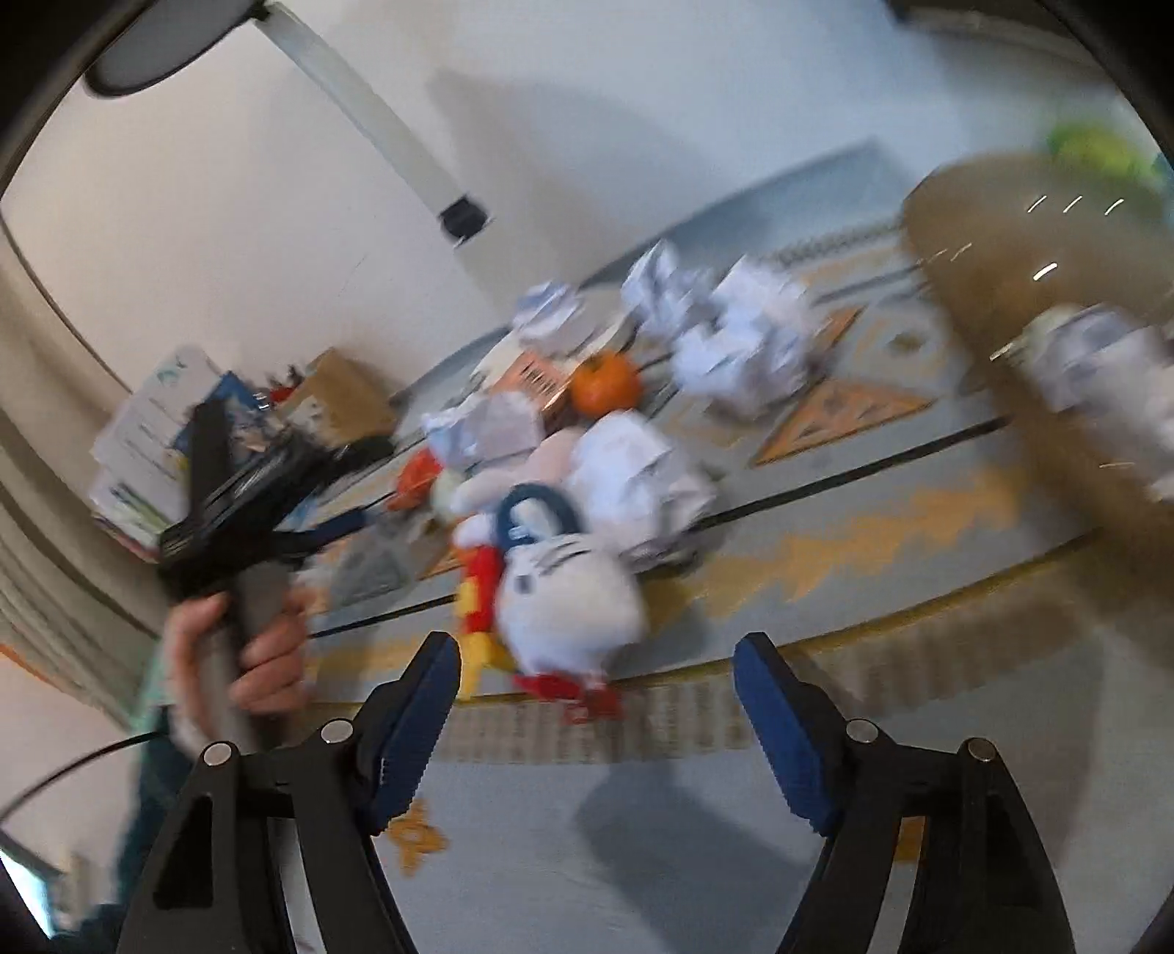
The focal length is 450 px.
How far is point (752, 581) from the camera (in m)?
0.148
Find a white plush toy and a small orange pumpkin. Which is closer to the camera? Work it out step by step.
White plush toy: at (566, 595), depth ≈ 12.6 cm
Small orange pumpkin: at (606, 382), depth ≈ 22.4 cm
Comparison: 12.6 < 22.4
Answer: white plush toy
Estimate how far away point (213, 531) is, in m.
0.170
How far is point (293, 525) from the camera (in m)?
0.489
